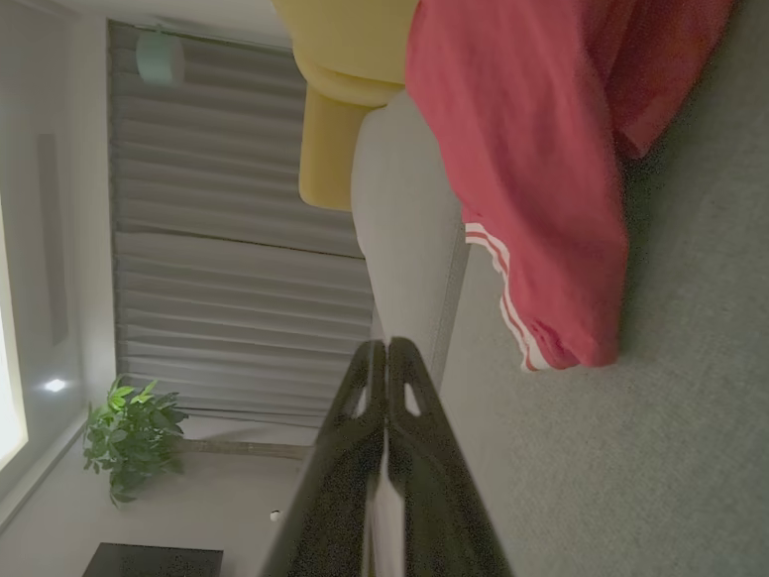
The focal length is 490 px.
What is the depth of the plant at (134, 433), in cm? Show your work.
Physical size ≈ 78.0 cm
Endpoints: (127, 502), (139, 392)
Apparent size = √((139 − 127)² + (502 − 392)²) = 111 px
Distance from the camera = focal length × physical size / apparent size = 490 × 78.0 / 111 = 344.3 cm
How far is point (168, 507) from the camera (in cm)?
335.6
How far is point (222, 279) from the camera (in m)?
4.002
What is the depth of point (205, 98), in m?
3.544
